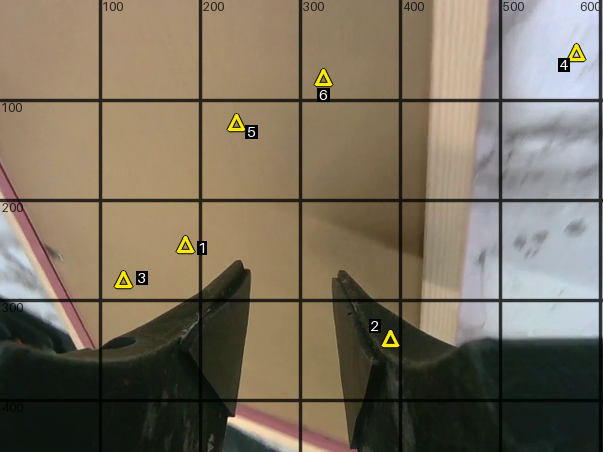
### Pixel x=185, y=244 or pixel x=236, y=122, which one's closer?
pixel x=236, y=122

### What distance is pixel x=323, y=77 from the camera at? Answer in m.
0.152

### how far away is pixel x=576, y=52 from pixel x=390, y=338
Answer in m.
0.110

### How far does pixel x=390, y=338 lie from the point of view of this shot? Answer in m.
0.079

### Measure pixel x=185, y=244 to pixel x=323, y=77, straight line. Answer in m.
0.136

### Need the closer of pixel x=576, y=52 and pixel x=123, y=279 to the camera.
pixel x=576, y=52

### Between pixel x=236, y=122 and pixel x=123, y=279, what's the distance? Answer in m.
0.175

